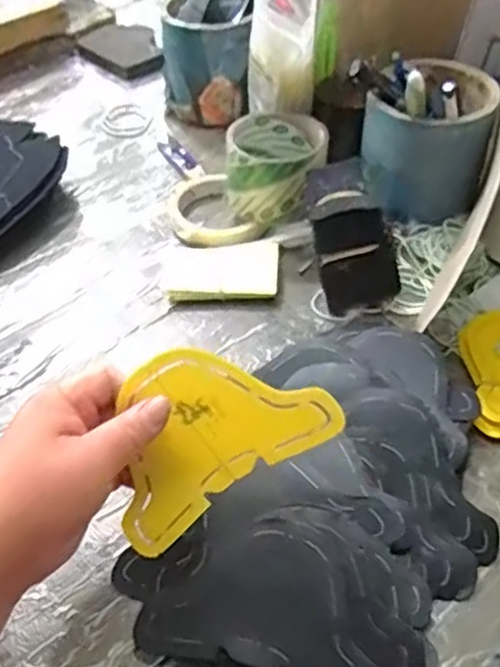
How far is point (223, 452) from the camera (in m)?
0.370
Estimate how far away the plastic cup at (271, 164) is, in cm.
62.0
